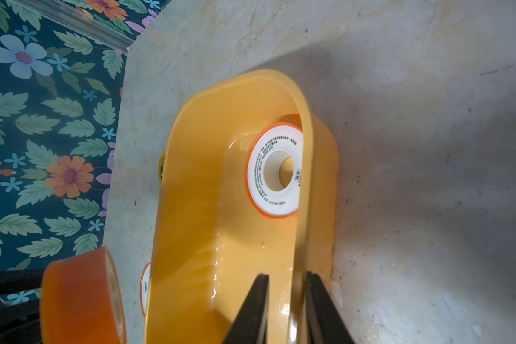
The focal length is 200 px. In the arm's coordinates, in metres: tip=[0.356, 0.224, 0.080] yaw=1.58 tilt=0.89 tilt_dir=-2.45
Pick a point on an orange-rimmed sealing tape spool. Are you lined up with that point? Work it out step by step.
Orange-rimmed sealing tape spool: pixel (276, 148)
Where the gripper would land if lowered vertically: (335, 260)
Offset right in the image: about -0.032 m
Offset up in the image: about 0.076 m
Image right, in the arm's axes = (cos(yaw), sin(yaw)) = (cos(1.58), sin(1.58)) = (-0.009, 1.000)
Image up, in the arm's axes = (-sin(yaw), cos(yaw)) = (-1.000, -0.009)
Move = offset right * image right + offset up * image up = -0.032 * (-0.009, 1.000) + 0.076 * (-1.000, -0.009) = (-0.076, -0.033) m
New position = tip + move = (0.356, 0.224) + (-0.076, -0.033) = (0.280, 0.191) m
Distance to move = sqrt((-0.076)^2 + (-0.033)^2) = 0.083 m
Lined up (within 0.02 m)? 0.083 >= 0.02, so no
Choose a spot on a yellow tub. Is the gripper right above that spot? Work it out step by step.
Yellow tub: pixel (217, 242)
Where the gripper would land if lowered vertically: (335, 260)
Offset right in the image: about -0.130 m
Offset up in the image: about 0.001 m
Image right, in the arm's axes = (cos(yaw), sin(yaw)) = (cos(1.58), sin(1.58)) = (-0.009, 1.000)
Image up, in the arm's axes = (-sin(yaw), cos(yaw)) = (-1.000, -0.009)
Move = offset right * image right + offset up * image up = -0.130 * (-0.009, 1.000) + 0.001 * (-1.000, -0.009) = (0.000, -0.130) m
New position = tip + move = (0.356, 0.224) + (0.000, -0.130) = (0.356, 0.094) m
Distance to move = sqrt(0.000^2 + (-0.130)^2) = 0.130 m
Lined up (within 0.02 m)? 0.130 >= 0.02, so no
